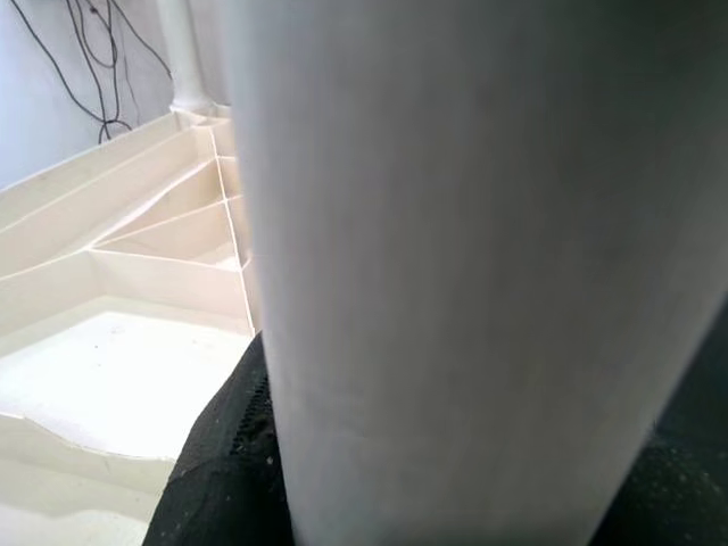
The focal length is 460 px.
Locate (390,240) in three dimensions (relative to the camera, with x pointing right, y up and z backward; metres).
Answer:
(0.003, 0.003, -0.048)

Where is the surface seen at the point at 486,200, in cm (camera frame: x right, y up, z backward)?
(1.2, 0.7, -4.5)

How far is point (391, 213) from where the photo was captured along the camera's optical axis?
0.047 m

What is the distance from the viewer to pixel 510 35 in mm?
39

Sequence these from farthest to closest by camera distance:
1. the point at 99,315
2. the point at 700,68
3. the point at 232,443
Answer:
the point at 99,315
the point at 232,443
the point at 700,68

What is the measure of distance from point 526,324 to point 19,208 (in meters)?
0.422

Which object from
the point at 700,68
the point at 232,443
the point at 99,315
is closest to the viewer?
the point at 700,68

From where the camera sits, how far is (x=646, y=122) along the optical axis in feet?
0.137

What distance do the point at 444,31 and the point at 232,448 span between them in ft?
0.181

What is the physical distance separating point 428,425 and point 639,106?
0.041 meters

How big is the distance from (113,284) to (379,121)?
314 millimetres

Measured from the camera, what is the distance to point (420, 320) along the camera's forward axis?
51 millimetres

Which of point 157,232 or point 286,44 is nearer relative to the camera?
point 286,44

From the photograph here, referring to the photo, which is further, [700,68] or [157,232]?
[157,232]

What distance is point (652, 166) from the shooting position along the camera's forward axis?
0.143ft

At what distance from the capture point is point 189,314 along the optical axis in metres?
0.294

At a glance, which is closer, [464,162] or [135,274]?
[464,162]

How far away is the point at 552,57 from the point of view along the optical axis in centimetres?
4.0

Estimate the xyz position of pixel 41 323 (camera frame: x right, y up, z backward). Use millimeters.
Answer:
(-198, -34, -282)

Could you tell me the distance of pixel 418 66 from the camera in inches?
1.64

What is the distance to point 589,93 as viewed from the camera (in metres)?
0.041

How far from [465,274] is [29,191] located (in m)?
0.428

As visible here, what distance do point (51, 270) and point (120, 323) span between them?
2.66 inches
